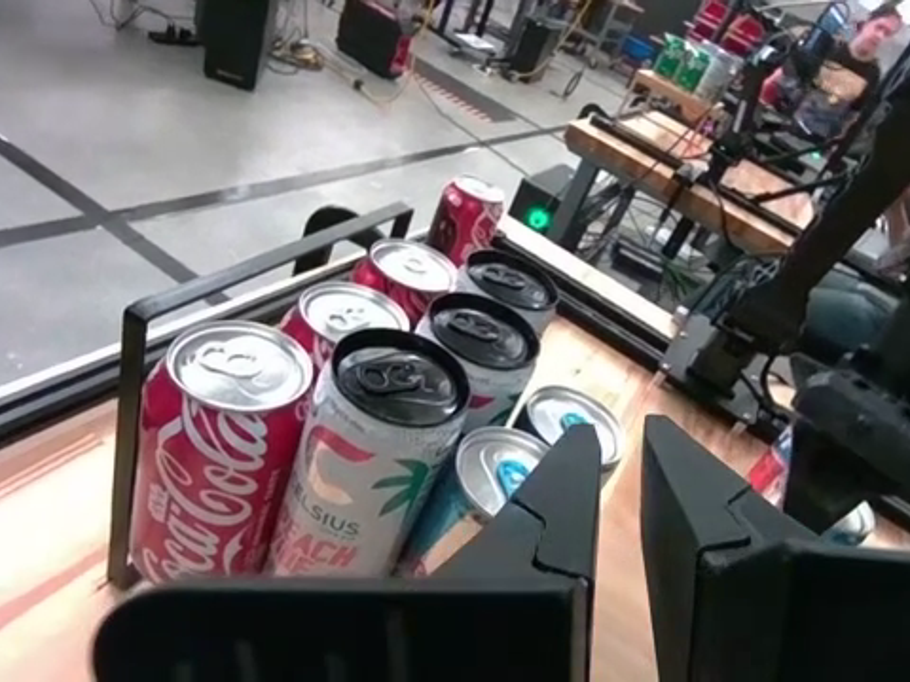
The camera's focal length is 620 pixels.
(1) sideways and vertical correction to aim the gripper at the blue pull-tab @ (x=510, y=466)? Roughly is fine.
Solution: 0.02 meters to the left; 0.08 meters down
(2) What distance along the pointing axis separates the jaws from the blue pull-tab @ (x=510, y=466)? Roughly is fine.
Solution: Approximately 0.12 meters
